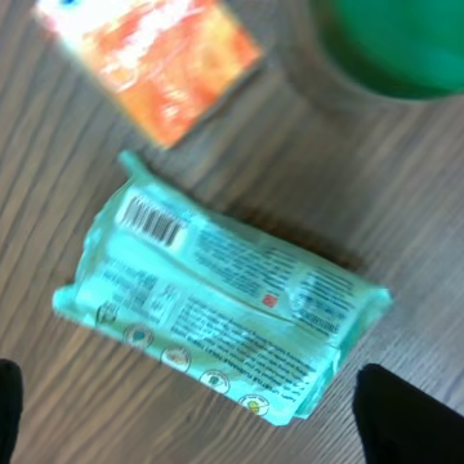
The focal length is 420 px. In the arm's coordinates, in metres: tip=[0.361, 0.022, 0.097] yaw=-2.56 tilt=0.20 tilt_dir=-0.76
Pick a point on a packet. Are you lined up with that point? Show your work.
Packet: at (241, 309)
Going straight down, the gripper lands at: (201, 268)
Error right in the picture ≈ 0.017 m
Error up in the picture ≈ -0.016 m
Picture right, in the arm's axes = (cos(yaw), sin(yaw)) = (cos(-2.56), sin(-2.56)) = (-0.836, -0.549)
Picture up, in the arm's axes = (-sin(yaw), cos(yaw)) = (0.549, -0.836)
Move = error right × picture right + error up × picture up = 0.017 × (-0.836, -0.549) + (-0.016) × (0.549, -0.836) = (-0.023, 0.004) m
New position = tip + move = (0.361, 0.022) + (-0.023, 0.004) = (0.338, 0.026) m
Distance to move = √((-0.023)² + 0.004²) = 0.023 m
Lined up (within 0.02 m)? 0.023 ≥ 0.02, so no
